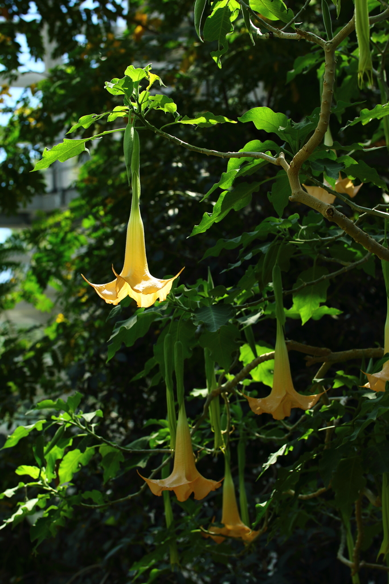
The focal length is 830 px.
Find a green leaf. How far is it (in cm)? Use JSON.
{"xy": [226, 205], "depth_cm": 130.3}
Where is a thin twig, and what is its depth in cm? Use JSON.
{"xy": [358, 535], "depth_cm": 153.8}
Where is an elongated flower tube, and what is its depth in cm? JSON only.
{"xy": [135, 259], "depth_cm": 114.1}
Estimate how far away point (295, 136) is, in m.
1.28
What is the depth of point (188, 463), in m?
1.28
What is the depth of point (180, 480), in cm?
125.9
